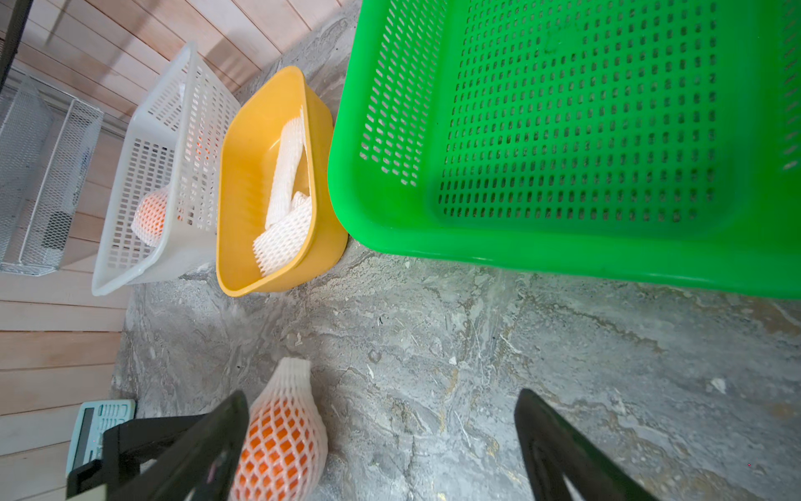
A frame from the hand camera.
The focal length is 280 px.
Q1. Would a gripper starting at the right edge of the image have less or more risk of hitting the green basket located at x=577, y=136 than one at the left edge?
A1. More

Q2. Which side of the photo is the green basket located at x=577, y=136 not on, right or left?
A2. Left

